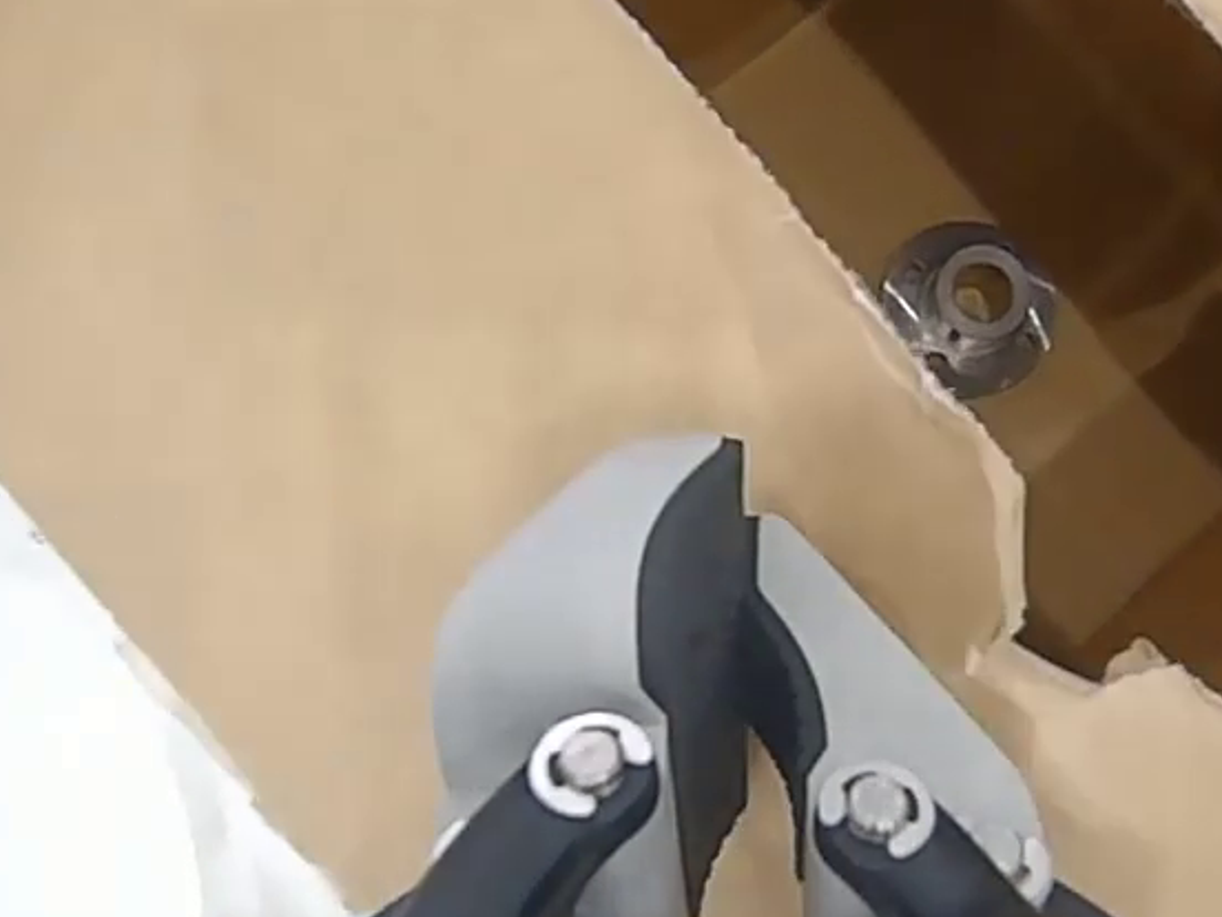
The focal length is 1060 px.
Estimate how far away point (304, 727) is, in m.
0.159
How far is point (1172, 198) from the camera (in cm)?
34.9
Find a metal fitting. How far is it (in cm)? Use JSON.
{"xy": [972, 311], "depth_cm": 33.4}
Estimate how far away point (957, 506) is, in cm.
14.2
